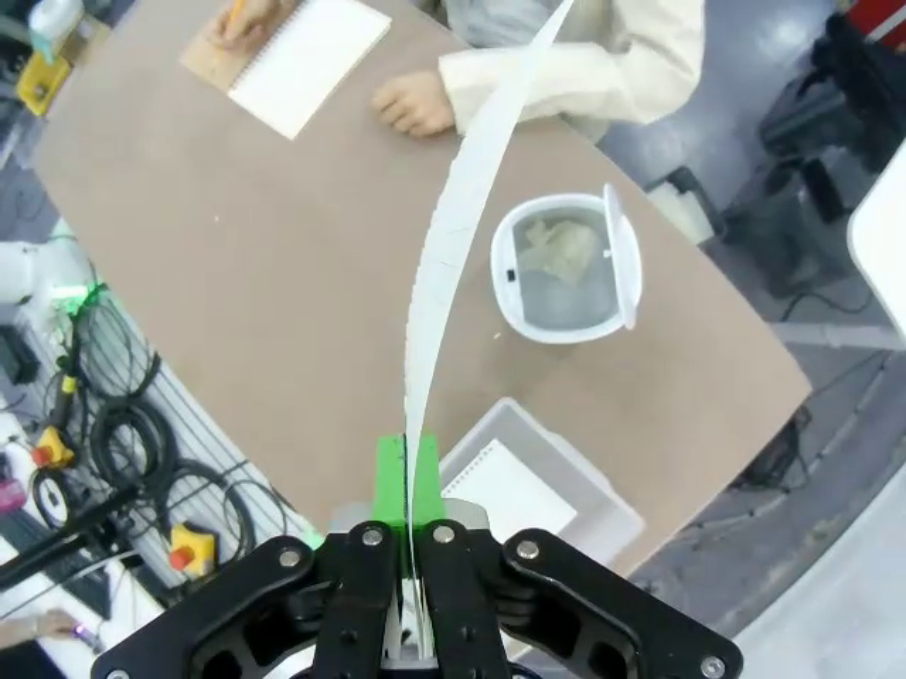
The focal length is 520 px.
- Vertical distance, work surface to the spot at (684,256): 0 inches.
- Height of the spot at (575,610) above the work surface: 20 inches.
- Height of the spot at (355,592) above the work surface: 20 inches.
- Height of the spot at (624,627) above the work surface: 20 inches.
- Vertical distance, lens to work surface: 23 inches.
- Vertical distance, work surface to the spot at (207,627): 21 inches.
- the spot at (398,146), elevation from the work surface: 0 inches.
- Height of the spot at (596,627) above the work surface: 20 inches.
